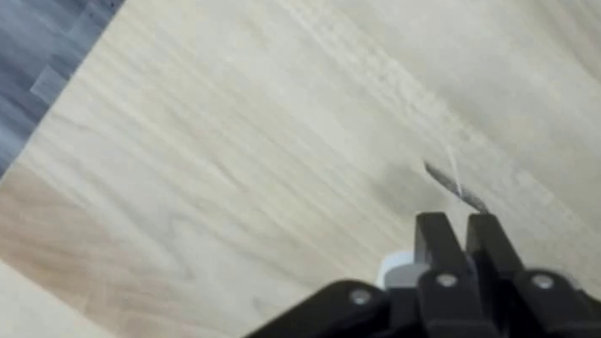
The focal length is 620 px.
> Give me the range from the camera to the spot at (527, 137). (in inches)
The depth of the spot at (527, 137) is 9.1 in.
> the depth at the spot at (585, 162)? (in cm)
In this image, the depth of the spot at (585, 162) is roughly 23.3 cm.
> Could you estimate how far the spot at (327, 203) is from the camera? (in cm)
Seen from the camera, the spot at (327, 203) lies at a depth of 24.7 cm.
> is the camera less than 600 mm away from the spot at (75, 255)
Yes
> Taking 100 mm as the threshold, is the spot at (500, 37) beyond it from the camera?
Yes
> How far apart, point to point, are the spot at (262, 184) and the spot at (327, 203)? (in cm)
distance from the spot at (262, 184) to the spot at (327, 203) is roughly 2.7 cm
